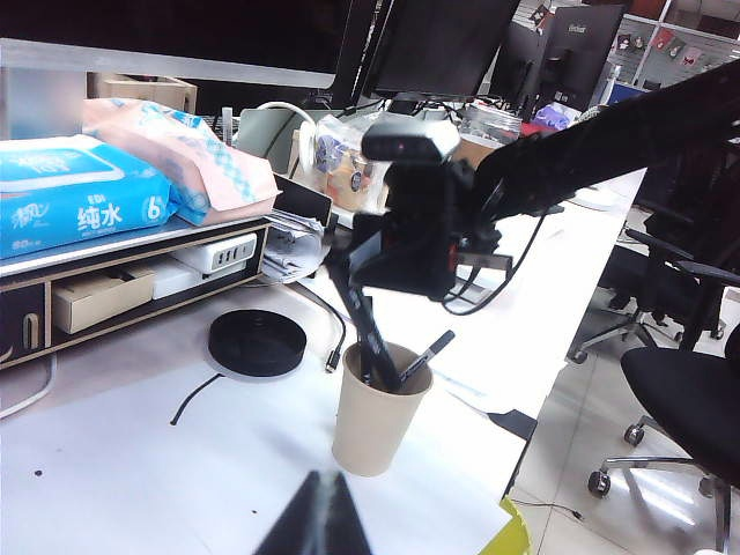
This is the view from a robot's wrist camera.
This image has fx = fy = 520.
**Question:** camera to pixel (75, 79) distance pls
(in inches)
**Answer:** 19.8

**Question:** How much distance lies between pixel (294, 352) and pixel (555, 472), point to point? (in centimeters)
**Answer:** 133.5

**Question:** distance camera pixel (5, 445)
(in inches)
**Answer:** 14.7

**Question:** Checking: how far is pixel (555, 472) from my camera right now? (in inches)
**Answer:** 63.5

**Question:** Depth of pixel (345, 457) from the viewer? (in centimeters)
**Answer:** 42.9

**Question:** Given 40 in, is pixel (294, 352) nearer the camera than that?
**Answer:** Yes

